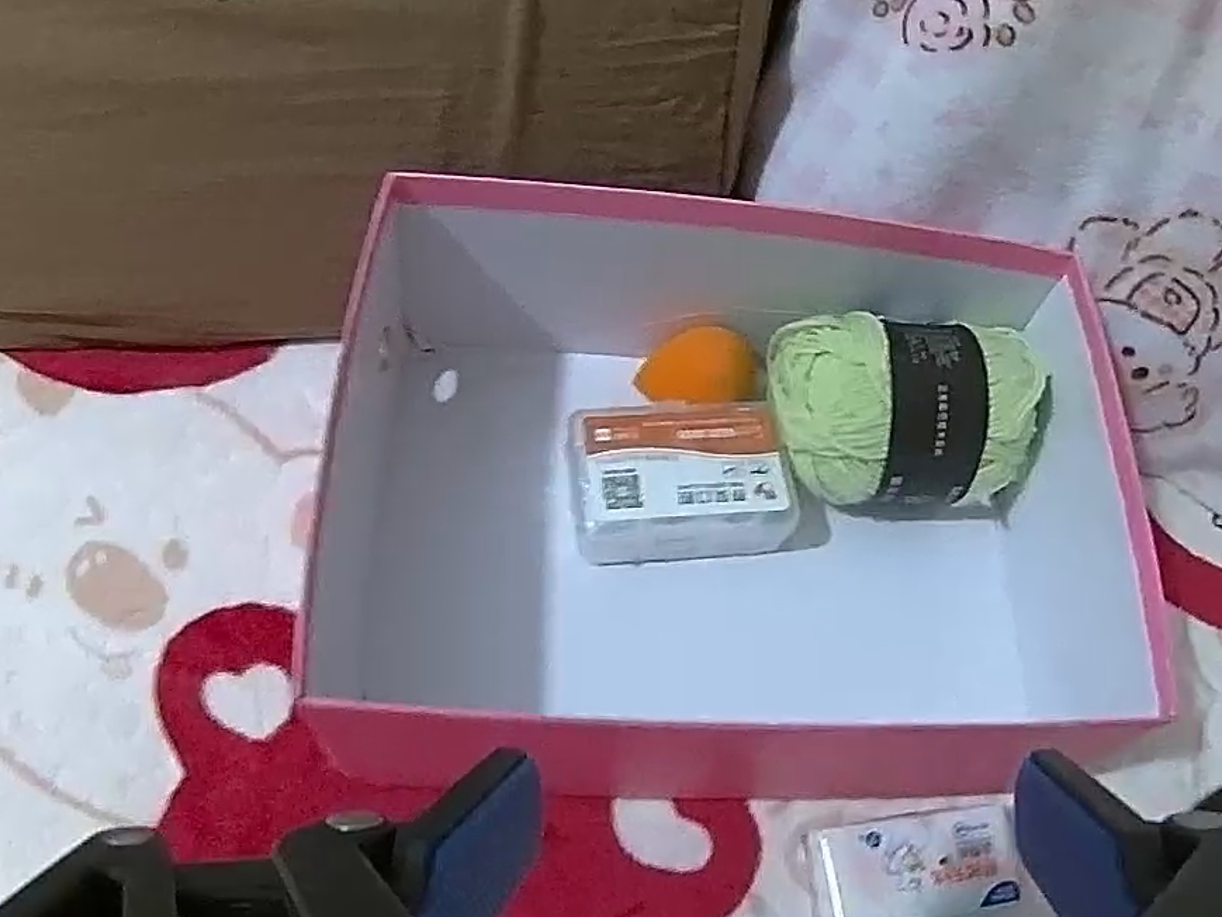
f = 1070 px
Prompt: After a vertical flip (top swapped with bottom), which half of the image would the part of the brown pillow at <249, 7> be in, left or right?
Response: left

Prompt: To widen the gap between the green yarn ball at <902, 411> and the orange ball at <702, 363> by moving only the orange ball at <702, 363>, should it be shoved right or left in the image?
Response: left

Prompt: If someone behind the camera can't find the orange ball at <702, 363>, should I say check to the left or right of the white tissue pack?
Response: left

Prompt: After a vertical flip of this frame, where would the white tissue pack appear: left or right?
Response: right

